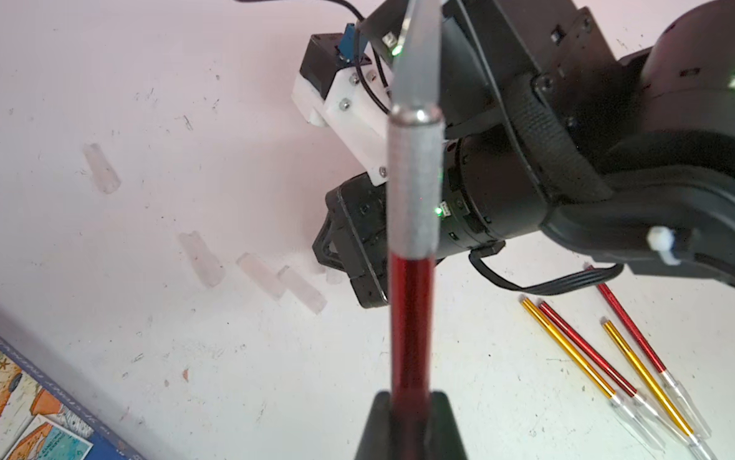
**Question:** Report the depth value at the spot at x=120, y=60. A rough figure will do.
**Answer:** 0.40 meters

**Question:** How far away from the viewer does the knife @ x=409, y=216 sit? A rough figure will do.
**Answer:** 0.07 meters

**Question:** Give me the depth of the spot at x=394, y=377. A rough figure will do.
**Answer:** 0.08 meters

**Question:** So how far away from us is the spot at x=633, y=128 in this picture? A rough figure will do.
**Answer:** 0.13 meters

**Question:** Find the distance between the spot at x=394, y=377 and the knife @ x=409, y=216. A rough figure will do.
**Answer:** 0.03 meters

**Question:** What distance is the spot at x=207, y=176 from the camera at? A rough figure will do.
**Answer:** 0.37 meters

